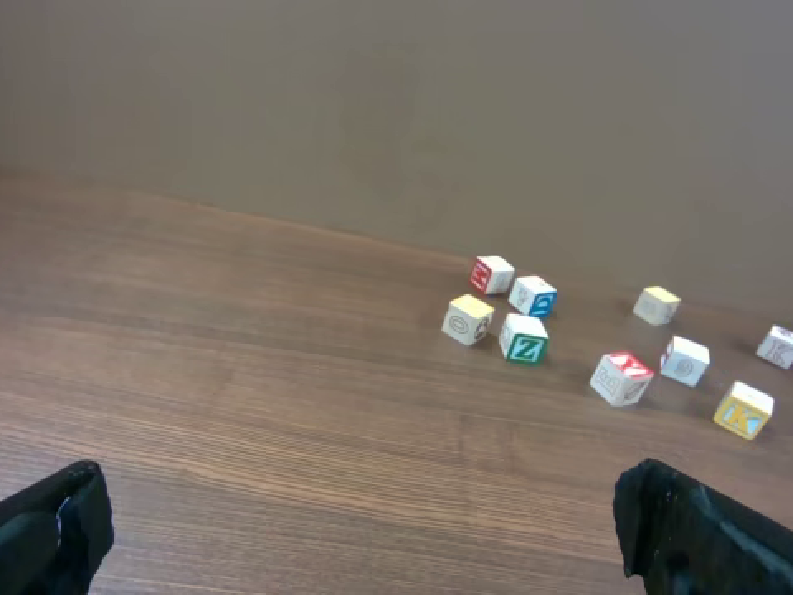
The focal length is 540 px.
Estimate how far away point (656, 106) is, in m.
0.54
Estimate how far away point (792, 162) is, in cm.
56.3
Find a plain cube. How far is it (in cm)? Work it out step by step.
Position in the image: (468, 316)
Endpoints: (459, 340), (476, 297)
Size in pixels = √((476 − 459)² + (340 − 297)²) = 46 px
True size ≈ 4.1 cm
Depth = focal length × true size / size in pixels = 540 × 4.1 / 46 = 48.1 cm
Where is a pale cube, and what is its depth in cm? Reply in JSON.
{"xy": [686, 357], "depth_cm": 47.2}
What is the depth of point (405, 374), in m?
0.41
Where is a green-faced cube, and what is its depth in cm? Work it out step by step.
Position in the image: (524, 336)
Endpoints: (499, 339), (547, 339)
Size in pixels = 547 − 499 = 48 px
True size ≈ 3.9 cm
Depth = focal length × true size / size in pixels = 540 × 3.9 / 48 = 43.9 cm
